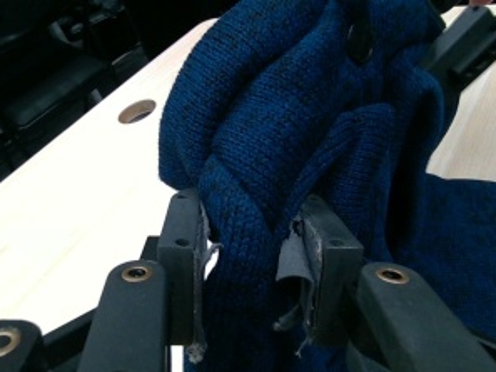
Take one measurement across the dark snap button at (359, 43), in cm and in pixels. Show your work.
Actual span ≈ 1.3 cm
Endpoints: (359, 20), (359, 64)
Span in pixels = 64 − 20 = 44 px
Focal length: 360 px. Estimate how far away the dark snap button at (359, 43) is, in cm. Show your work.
Distance from the camera = focal length × actual span / span in pixels = 360 × 1.3 / 44 = 10.6 cm
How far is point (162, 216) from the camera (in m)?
0.301
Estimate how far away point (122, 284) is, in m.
0.066
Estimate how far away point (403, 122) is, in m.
0.116
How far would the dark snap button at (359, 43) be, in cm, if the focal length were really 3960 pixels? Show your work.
Distance from the camera = focal length × actual span / span in pixels = 3960 × 1.3 / 44 = 117.0 cm
